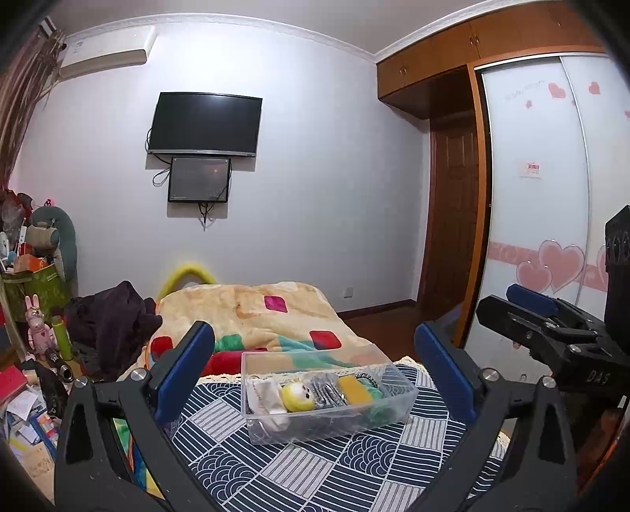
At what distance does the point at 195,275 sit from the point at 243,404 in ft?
4.57

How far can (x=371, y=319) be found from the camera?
7.045ft

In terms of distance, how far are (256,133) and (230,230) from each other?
0.67m

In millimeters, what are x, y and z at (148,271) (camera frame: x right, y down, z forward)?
(-1102, 111, 1326)

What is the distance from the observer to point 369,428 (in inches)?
11.66

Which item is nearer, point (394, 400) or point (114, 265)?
point (394, 400)

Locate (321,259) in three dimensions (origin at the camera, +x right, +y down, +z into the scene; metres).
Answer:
(0.049, 0.035, 1.898)

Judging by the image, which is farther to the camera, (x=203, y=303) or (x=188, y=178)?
(x=188, y=178)

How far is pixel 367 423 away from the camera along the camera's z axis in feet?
0.95

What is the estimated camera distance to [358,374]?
1.442 feet

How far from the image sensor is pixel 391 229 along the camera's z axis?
2.17m

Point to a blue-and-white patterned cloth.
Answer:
(307,469)

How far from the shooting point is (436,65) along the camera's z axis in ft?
3.93

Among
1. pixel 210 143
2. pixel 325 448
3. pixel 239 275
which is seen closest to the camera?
pixel 325 448

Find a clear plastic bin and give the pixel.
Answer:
(331, 423)

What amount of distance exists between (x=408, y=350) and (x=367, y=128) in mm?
1842

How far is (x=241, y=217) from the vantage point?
5.112 feet

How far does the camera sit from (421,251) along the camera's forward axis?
2.35 meters

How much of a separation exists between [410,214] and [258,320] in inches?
77.79

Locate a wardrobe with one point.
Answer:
[543,197]
